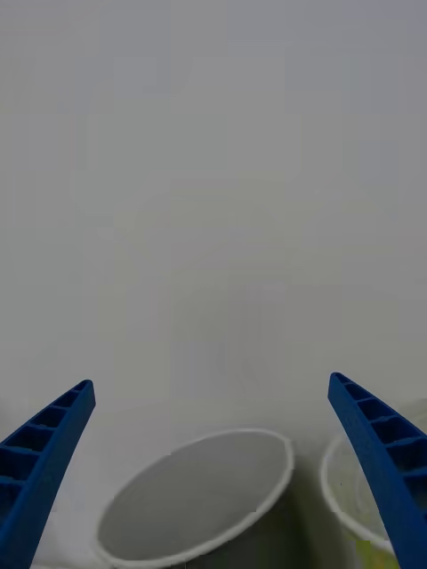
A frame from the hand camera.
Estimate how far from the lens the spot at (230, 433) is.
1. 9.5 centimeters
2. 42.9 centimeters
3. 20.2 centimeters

2. 42.9 centimeters

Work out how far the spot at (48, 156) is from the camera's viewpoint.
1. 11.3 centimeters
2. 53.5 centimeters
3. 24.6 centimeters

2. 53.5 centimeters

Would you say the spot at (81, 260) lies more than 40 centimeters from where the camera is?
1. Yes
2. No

1. Yes

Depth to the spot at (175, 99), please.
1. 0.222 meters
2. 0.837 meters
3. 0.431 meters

3. 0.431 meters

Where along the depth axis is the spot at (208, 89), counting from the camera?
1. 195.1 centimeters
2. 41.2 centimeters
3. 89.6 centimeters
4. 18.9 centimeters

2. 41.2 centimeters

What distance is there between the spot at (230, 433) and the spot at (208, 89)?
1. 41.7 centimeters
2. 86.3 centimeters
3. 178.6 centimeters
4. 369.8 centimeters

1. 41.7 centimeters

